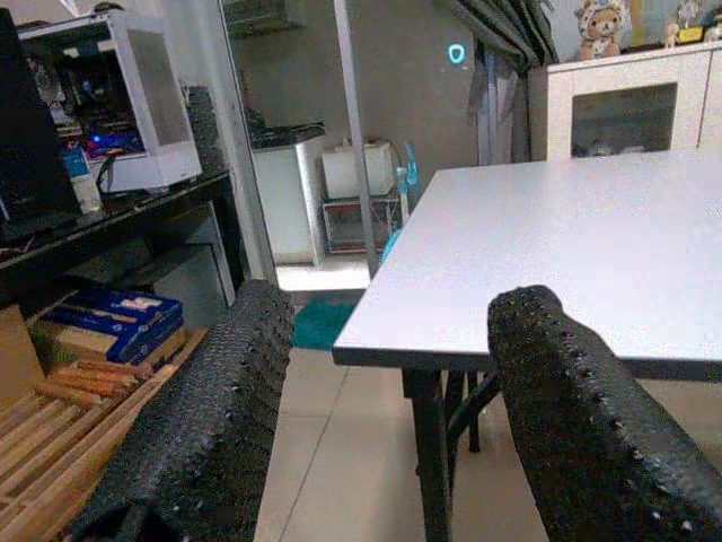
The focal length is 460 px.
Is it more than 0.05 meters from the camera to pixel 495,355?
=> Yep.
